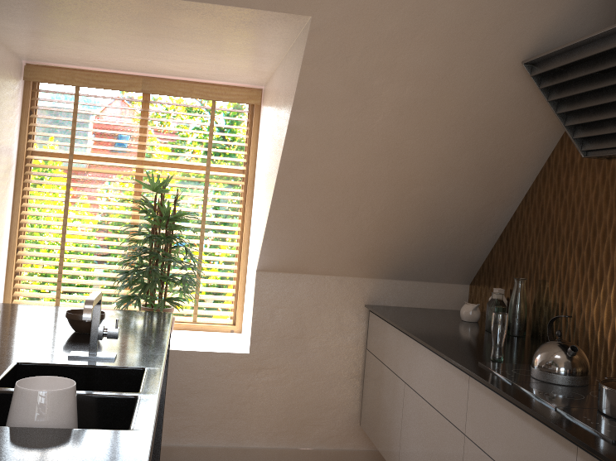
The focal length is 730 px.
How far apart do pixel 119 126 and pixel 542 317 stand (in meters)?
2.78

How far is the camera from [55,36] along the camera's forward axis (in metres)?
3.57

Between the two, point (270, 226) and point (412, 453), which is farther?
point (270, 226)

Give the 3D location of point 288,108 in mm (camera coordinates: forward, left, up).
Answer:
(3265, 89, 550)

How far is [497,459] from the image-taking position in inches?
95.8

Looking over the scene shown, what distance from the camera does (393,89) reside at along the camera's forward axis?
3.08 meters

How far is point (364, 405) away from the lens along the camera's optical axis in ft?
13.7

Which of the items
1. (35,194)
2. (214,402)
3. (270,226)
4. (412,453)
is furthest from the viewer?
(35,194)

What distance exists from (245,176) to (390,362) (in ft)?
5.43

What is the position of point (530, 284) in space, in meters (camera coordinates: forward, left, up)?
(3.57, -1.08, -0.26)

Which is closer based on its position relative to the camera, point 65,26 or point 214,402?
point 65,26

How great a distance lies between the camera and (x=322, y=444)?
13.9 feet

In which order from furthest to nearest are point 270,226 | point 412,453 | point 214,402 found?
point 214,402, point 270,226, point 412,453

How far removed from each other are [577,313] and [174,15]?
2.09 m

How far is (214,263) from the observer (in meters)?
4.76

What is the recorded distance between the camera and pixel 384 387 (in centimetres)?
379

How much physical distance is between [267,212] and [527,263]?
4.34ft

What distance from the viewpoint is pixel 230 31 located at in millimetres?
3124

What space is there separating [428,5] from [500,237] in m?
1.61

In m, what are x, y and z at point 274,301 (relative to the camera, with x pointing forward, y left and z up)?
(4.15, 0.19, -0.40)

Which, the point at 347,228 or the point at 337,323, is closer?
the point at 347,228

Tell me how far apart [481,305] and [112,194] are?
235 centimetres

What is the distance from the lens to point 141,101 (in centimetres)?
452
